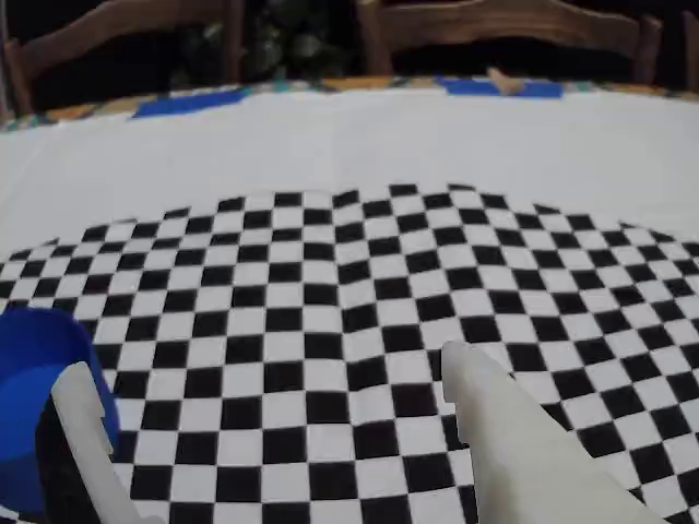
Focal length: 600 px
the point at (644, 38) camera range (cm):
63.3
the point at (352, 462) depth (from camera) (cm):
24.0
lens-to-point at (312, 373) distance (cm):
28.0
